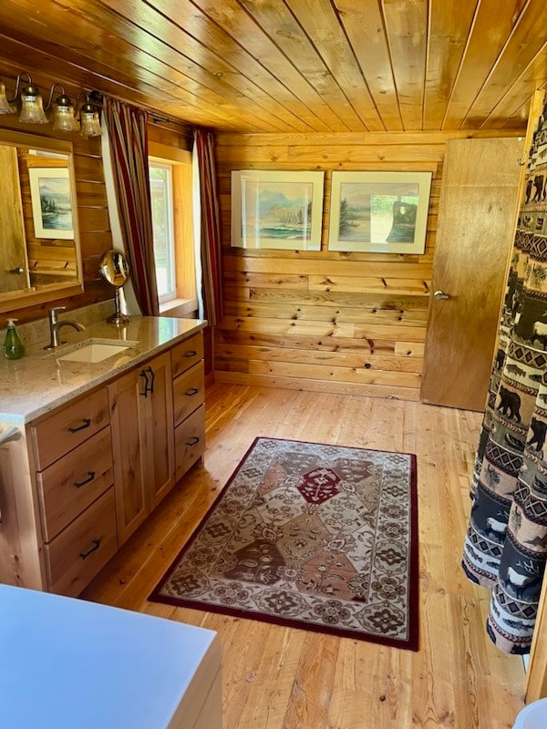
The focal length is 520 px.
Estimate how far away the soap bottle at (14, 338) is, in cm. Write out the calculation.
Edges: (9, 319), (16, 359)
Actual size ≈ 17.1 cm
Size in pixels = √((16 - 9)² + (359 - 319)²) = 41 px
Depth = focal length · actual size / size in pixels = 520 · 17.1 / 41 = 216.9 cm
